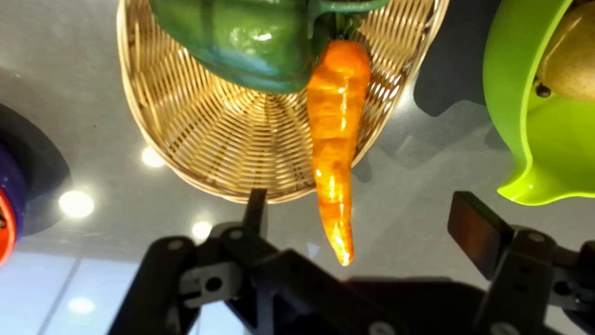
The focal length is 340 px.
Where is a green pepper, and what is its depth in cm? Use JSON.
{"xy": [241, 46], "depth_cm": 15.4}
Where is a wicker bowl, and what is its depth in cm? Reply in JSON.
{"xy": [223, 134], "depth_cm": 25.1}
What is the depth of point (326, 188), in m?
0.220
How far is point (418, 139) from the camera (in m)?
0.301
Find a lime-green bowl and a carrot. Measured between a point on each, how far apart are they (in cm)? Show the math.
Lime-green bowl: at (504, 93), depth ~ 19.9 cm
Carrot: at (335, 144), depth ~ 21.2 cm
Difference across the image ~ 10.1 cm
Depth difference = 21.2 - 19.9 = 1.3 cm
Distance = sqrt(difference across the image**2 + depth difference**2) = sqrt(10.1**2 + 1.3**2) = 10.2 cm
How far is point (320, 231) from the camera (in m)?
0.357
